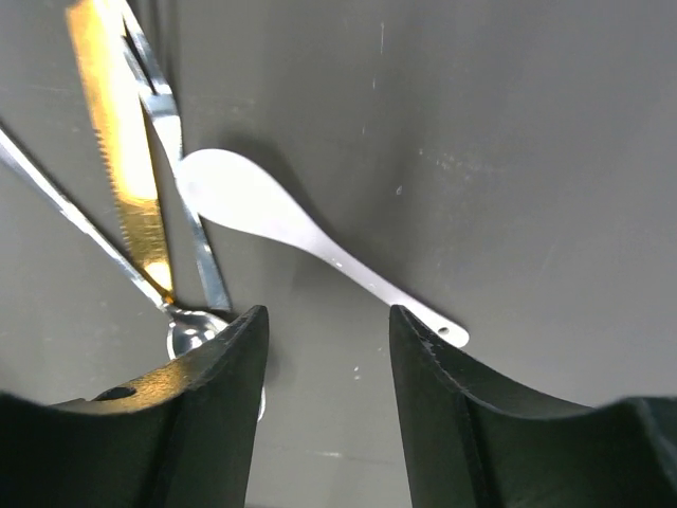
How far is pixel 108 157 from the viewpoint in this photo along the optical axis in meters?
0.138

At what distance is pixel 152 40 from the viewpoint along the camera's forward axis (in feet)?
0.400

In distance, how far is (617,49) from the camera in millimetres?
122

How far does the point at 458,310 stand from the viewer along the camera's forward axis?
168 mm

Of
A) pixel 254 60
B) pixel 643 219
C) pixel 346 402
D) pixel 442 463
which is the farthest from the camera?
pixel 346 402

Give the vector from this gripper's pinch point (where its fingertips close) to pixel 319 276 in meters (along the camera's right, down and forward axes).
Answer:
(-0.003, -0.013, 0.012)

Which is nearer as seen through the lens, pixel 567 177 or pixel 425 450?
pixel 425 450

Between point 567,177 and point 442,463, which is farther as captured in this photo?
point 567,177

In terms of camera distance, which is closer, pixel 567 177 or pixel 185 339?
pixel 567 177

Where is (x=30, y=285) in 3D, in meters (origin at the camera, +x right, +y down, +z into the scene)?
(-0.124, 0.011, 0.165)

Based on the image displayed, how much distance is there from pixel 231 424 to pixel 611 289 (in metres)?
0.152

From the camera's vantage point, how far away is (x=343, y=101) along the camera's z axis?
130 millimetres

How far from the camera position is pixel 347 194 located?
14.5 centimetres

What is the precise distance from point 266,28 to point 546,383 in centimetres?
18.3

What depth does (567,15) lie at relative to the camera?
11.8 cm

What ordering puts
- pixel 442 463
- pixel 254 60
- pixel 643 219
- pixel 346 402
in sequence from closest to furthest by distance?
1. pixel 442 463
2. pixel 254 60
3. pixel 643 219
4. pixel 346 402

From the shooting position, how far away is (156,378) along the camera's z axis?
84mm

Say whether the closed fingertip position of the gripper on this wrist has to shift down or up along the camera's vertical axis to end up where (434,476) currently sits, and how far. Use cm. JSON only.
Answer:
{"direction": "down", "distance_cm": 2.4}

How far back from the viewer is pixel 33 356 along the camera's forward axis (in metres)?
0.183

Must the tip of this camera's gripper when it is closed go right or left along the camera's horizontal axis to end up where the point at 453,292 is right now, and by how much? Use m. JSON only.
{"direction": "right", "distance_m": 0.049}

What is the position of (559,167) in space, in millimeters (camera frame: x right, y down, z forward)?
(75, -30, 140)

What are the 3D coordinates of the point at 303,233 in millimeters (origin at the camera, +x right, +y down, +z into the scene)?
(-13, -9, 149)

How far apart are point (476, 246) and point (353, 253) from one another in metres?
0.046

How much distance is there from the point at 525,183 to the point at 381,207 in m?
0.050

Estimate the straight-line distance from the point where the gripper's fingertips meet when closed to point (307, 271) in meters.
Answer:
0.020

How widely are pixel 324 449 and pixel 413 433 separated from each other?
12.2cm

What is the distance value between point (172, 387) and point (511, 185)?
12.3cm
